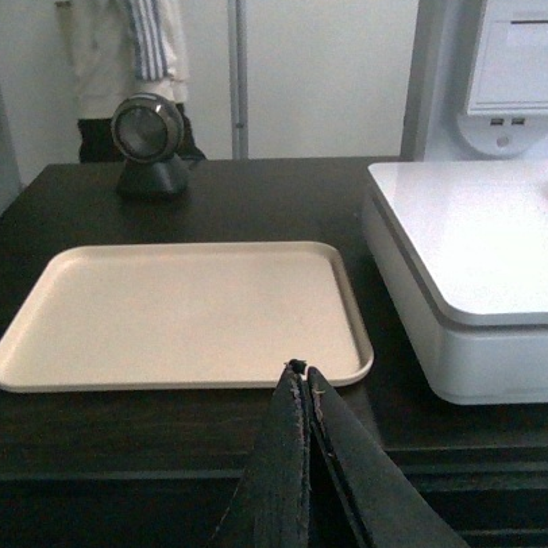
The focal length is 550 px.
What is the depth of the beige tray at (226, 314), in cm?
48.3
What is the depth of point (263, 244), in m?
0.589
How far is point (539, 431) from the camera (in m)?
0.364
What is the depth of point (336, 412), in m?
0.084
